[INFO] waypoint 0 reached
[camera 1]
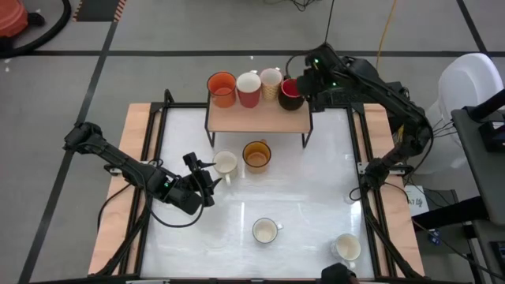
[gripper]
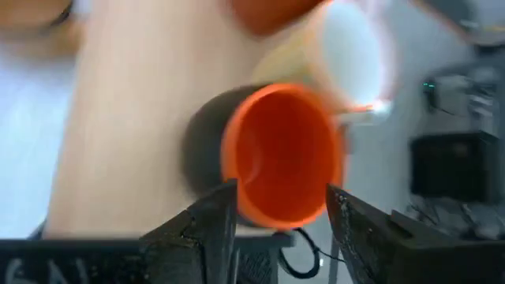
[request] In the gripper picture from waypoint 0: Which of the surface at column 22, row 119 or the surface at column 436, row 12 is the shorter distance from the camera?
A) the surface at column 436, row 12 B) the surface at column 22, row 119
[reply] B
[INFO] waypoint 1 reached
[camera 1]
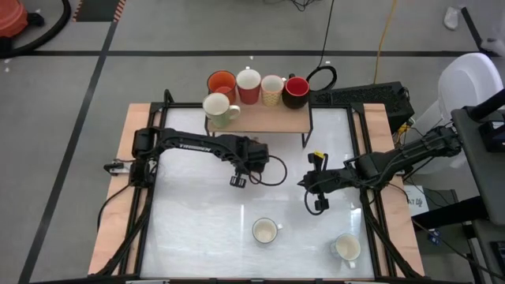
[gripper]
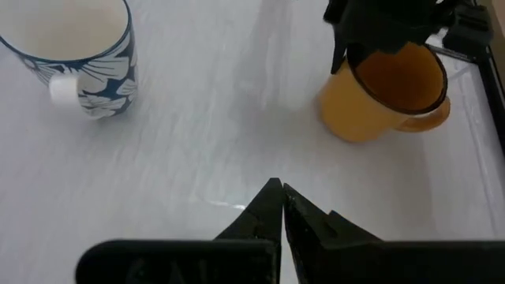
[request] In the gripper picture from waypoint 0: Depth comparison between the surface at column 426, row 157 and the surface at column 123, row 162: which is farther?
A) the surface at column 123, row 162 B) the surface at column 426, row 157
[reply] B
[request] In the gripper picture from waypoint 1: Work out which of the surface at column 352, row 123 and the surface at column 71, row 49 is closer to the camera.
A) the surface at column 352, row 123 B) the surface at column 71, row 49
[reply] B
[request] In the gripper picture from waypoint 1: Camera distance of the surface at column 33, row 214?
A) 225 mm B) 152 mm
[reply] A
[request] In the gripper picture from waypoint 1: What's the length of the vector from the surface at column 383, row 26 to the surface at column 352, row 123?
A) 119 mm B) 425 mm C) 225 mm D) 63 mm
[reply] A
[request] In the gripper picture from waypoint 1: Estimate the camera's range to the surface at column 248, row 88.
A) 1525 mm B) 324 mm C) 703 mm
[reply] B
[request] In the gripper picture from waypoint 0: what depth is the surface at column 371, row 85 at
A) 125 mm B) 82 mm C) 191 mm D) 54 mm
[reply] C
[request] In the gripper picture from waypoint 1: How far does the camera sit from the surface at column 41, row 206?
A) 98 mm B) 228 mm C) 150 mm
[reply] B
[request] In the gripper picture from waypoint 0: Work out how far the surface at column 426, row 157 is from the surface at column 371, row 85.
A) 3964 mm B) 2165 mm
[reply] B
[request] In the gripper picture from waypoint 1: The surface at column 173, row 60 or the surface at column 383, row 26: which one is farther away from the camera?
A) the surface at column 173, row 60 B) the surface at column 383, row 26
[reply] A
